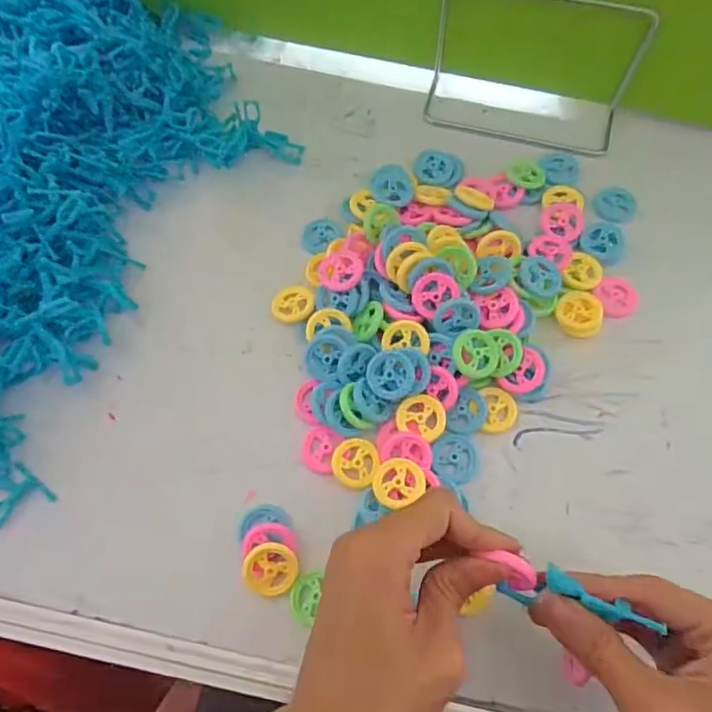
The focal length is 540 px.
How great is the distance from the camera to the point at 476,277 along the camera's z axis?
357 millimetres

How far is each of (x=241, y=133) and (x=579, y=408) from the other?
31.7 centimetres

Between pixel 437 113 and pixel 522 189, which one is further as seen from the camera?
pixel 437 113

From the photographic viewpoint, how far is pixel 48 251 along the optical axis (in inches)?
14.00

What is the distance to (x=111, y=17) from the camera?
439mm

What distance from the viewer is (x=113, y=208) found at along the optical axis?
1.253ft

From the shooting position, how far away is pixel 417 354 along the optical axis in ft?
1.10

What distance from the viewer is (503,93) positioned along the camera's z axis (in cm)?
46.0

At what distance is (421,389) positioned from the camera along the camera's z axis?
1.090 ft

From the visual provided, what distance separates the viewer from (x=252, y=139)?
423 mm

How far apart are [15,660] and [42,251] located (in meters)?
0.41

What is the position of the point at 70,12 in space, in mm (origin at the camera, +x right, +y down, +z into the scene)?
(-230, -277, 439)

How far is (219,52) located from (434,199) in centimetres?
23.8

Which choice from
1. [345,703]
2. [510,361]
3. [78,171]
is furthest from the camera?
[78,171]

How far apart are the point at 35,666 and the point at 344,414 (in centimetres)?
45.0

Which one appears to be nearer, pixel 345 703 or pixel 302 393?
pixel 345 703

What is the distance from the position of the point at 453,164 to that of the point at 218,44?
0.24 metres

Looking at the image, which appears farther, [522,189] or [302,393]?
[522,189]

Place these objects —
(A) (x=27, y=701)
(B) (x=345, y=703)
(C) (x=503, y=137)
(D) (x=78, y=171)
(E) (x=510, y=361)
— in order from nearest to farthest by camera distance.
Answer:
1. (B) (x=345, y=703)
2. (E) (x=510, y=361)
3. (D) (x=78, y=171)
4. (C) (x=503, y=137)
5. (A) (x=27, y=701)

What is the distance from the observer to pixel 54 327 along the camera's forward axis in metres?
0.34

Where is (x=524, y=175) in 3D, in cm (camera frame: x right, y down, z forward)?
(12.7, -13.5, 40.8)

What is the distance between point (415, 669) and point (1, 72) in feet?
1.61

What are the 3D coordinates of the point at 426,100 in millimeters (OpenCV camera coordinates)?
(59, -214, 456)
